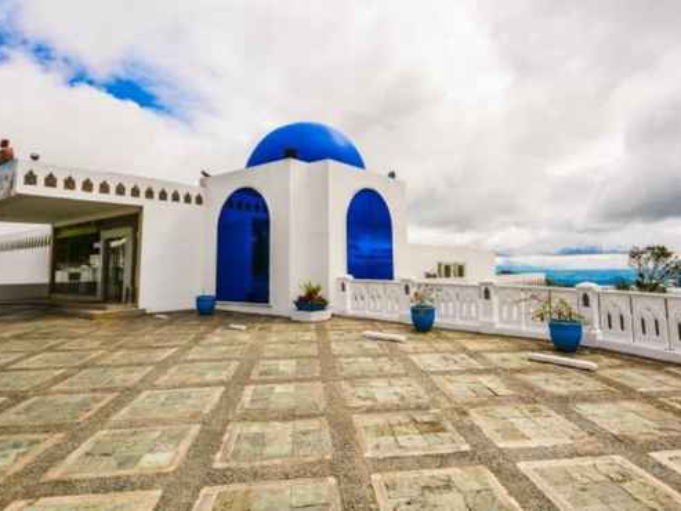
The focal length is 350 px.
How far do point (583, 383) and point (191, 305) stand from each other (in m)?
11.3

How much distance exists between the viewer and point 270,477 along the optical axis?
2610 millimetres

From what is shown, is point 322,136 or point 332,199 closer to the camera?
point 332,199

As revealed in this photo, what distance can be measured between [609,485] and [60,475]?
156 inches

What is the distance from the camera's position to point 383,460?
2732mm

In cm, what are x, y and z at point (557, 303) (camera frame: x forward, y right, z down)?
(649, 433, 94)

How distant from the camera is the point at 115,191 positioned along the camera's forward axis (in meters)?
10.8

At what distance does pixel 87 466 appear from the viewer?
9.58 feet

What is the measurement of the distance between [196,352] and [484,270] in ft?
72.1

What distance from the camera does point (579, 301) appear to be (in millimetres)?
6333

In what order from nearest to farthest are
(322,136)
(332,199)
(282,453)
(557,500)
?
(557,500) → (282,453) → (332,199) → (322,136)

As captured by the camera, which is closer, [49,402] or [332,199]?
[49,402]

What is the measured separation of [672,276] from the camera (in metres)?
11.0

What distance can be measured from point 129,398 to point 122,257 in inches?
387

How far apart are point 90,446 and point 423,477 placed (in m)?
2.83

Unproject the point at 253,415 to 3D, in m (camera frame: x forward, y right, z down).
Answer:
(3.74, -0.87, 1.66)

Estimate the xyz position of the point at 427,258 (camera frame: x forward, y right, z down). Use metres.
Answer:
(20.48, 5.35, 0.21)

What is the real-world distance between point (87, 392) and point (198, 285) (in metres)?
7.92

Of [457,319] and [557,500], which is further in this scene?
[457,319]

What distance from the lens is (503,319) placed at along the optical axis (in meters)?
7.39

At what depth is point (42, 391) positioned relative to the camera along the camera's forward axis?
475 centimetres

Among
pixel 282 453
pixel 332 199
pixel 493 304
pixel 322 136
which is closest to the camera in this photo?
pixel 282 453

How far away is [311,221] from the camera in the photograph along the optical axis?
35.8 ft
